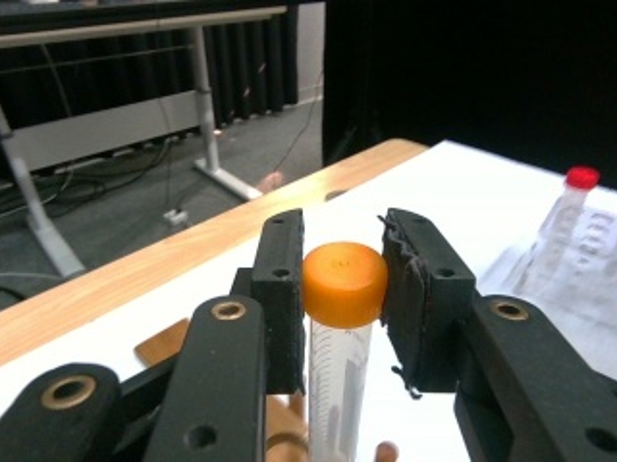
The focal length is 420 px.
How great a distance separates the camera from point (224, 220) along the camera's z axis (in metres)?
0.540

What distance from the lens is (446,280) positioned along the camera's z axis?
7.2 cm

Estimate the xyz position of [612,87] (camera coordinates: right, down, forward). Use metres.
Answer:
(0.679, -0.321, 0.935)

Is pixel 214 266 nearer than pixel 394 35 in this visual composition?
Yes

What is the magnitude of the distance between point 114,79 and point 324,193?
165.8 cm

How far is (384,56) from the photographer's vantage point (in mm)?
1490

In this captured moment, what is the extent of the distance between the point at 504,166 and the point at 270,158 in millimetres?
1596

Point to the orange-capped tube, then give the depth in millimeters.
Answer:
(340, 326), 89 millimeters

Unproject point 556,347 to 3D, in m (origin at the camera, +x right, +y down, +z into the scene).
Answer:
(0.036, 0.017, 0.062)

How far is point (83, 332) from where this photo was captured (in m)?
0.354

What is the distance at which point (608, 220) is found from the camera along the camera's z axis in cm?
37.7

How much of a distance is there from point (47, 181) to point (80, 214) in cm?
36.8

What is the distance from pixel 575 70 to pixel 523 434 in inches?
46.35

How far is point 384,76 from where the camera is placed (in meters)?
1.522

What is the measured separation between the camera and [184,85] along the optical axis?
2110mm

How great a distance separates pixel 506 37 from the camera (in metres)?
1.093

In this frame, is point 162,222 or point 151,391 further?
point 162,222

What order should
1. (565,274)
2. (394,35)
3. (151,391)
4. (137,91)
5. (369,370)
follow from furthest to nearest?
(137,91) > (394,35) > (565,274) > (369,370) > (151,391)
